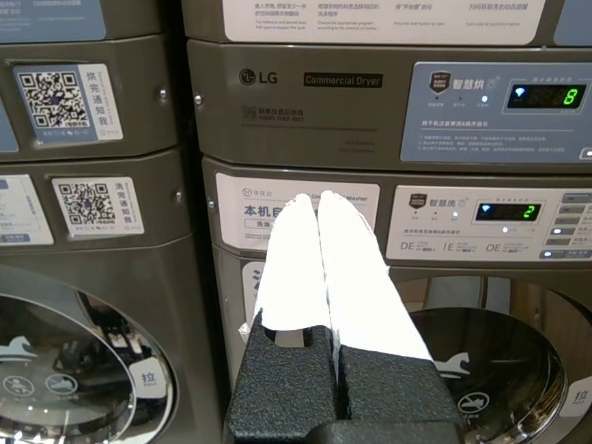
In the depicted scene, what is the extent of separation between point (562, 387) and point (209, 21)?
2.471ft

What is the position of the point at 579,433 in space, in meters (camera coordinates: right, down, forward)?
(0.506, 0.378, 0.804)

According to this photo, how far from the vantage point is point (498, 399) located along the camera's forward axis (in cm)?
75.7

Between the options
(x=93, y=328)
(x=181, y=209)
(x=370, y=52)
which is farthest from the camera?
(x=93, y=328)

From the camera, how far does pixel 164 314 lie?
2.213 feet

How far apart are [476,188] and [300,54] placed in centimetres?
24.1

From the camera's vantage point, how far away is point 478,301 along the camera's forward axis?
614mm

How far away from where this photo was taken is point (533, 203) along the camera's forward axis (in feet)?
1.674

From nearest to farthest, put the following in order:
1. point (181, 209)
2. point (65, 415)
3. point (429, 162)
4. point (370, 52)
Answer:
point (370, 52) → point (429, 162) → point (181, 209) → point (65, 415)

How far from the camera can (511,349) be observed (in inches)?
27.06

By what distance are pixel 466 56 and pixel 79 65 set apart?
385mm

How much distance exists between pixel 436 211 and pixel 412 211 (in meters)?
0.027

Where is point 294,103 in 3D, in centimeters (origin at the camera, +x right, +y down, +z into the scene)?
(-0.2, -12.1, 45.5)

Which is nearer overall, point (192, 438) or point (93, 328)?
point (93, 328)

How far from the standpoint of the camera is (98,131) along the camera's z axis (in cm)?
49.8

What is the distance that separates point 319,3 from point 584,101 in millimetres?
275

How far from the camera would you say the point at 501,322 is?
0.648 m

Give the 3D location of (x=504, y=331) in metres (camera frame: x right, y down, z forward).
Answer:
(0.307, 0.161, 0.662)

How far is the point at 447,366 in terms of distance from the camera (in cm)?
70.7

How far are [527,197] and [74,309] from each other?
633mm

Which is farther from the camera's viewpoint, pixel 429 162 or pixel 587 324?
pixel 587 324

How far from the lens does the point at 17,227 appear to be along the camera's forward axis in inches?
21.98

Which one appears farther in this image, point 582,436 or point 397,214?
point 582,436
